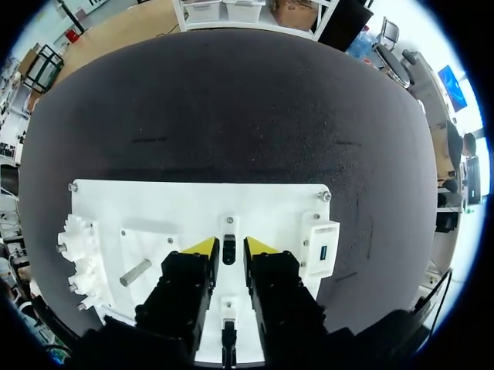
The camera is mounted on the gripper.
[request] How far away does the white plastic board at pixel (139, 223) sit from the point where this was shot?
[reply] 12.6 cm
